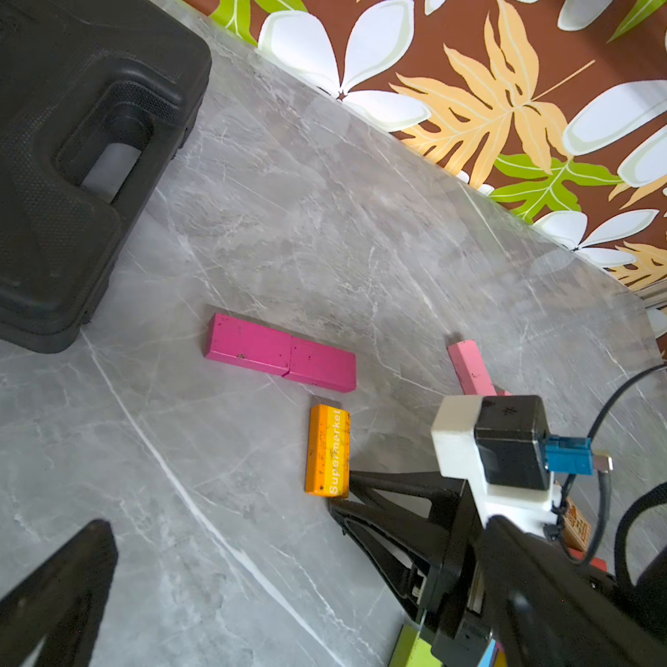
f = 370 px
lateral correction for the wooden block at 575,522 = right
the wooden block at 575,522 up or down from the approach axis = down
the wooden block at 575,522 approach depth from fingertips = 187 millimetres
